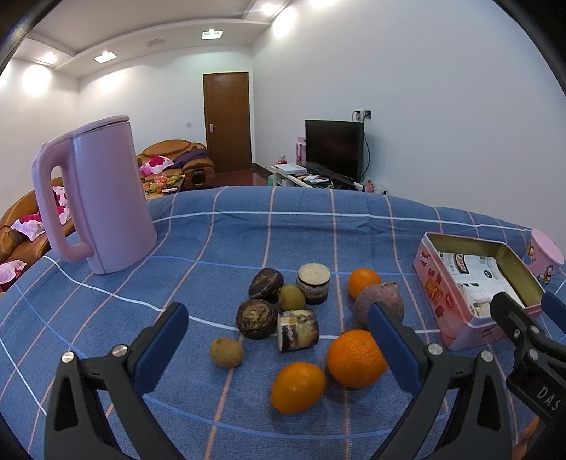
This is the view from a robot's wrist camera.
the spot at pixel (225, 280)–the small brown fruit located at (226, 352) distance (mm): 109
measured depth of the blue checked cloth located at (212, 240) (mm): 308
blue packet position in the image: not in this picture
